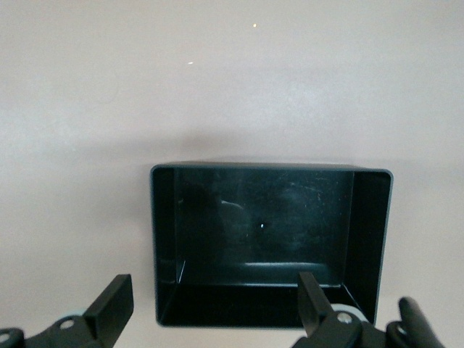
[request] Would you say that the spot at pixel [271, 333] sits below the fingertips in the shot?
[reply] Yes.
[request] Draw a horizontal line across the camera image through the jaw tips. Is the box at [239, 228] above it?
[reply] Yes.
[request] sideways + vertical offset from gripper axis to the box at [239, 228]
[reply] 2.4 cm right, 6.9 cm down.
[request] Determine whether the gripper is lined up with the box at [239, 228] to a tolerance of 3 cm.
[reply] No.
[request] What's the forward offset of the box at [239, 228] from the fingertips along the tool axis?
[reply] Approximately 31.6 cm.
